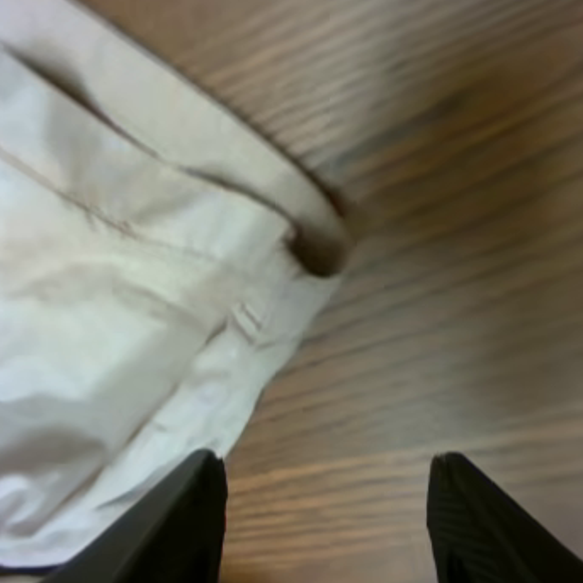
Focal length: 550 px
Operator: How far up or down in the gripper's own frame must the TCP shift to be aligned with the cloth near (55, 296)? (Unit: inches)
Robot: You'd move 1.0 in down.
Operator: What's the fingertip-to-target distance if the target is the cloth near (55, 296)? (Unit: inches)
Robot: It's 6.4 in.
